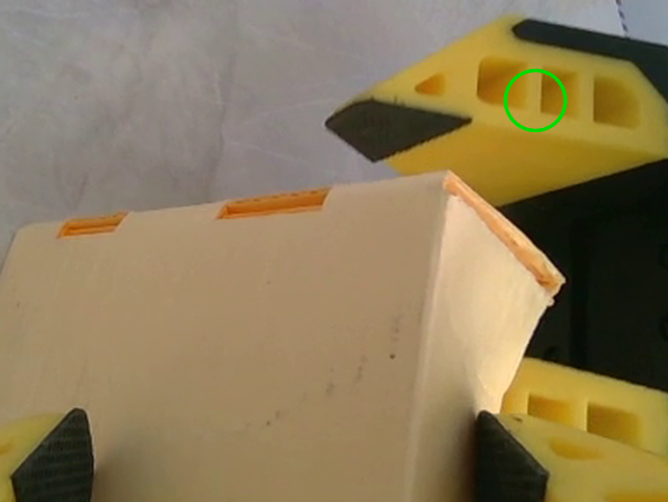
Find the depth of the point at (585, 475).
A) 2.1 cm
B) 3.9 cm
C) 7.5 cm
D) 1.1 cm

C) 7.5 cm

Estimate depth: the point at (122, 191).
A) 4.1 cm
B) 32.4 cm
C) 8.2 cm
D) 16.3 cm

D) 16.3 cm

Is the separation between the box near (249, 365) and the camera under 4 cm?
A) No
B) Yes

A) No

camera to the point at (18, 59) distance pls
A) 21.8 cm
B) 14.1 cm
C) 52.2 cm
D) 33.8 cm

B) 14.1 cm

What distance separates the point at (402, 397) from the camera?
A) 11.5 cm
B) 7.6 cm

B) 7.6 cm

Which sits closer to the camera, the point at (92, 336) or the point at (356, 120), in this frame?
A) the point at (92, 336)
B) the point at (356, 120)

A) the point at (92, 336)

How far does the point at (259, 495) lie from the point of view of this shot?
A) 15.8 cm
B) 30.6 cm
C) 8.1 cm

C) 8.1 cm

